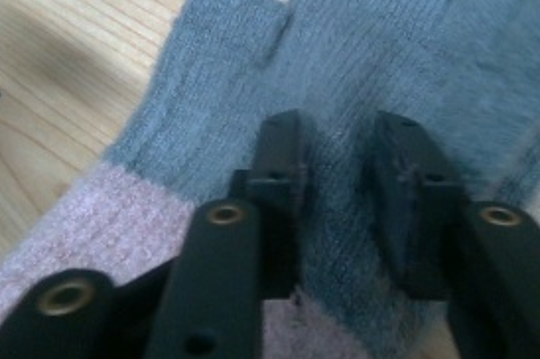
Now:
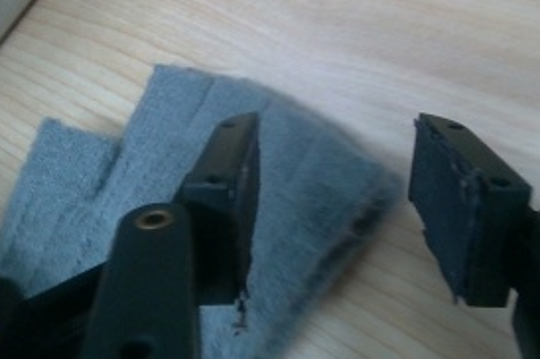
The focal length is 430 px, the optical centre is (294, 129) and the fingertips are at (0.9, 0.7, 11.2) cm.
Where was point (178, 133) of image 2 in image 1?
[358, 3]
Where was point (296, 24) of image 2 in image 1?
out of view
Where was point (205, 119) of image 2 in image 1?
out of view
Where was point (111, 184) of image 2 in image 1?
[282, 54]
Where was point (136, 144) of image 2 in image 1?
[309, 12]
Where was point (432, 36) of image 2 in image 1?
out of view
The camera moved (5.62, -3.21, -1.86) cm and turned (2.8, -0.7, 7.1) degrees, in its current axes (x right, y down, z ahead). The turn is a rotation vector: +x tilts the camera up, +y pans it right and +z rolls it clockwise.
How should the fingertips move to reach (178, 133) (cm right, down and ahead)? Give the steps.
Match in image 1: (358, 3)
Lens distortion: small
Without the rotation = (358, 3) rotated by (-2.8, 0.7, -7.1) degrees = (348, 18)
Shift in x = 348 - 178 = 170 px
Pixels from centre = 348 - 294 = 54 px
Depth = (focal length * move right - pixels from centre * move ahead) / shift = (430 * 5.62 - 54 * (-1.86)) / 170 = (2416.6 - (-100.44)) / 170 = 2517.04 / 170 = 14.8 cm
Right of the camera = (x - centre x) * depth / focal length = (178 - 294) * 14.8 / 430 = -4.0 cm
Down from the camera = (y - centre y) * depth / focal length = (133 - 129) * 14.8 / 430 = 0.1 cm
Offset = (right, down, depth) - fingertips = (-4.0, 0.1, 14.8) - (0.9, 0.7, 11.2) = (-4.9, -0.6, 3.6) cm
Between the fingers? no
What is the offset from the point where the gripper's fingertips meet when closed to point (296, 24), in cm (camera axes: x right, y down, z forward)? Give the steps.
Match in image 1: out of view, so can't triangulate
Depth ≈ 17.3 cm
Right of the camera = (x - centre x) * depth / focal length = (296 - 294) * 17.3 / 430 = 0.1 cm
Down from the camera = (y - centre y) * depth / focal length = (24 - 129) * 17.3 / 430 = -4.2 cm
Offset = (right, down, depth) - fingertips = (0.1, -4.2, 17.3) - (0.9, 0.7, 11.2) = (-0.8, -4.9, 6.1) cm
Between the fingers? no
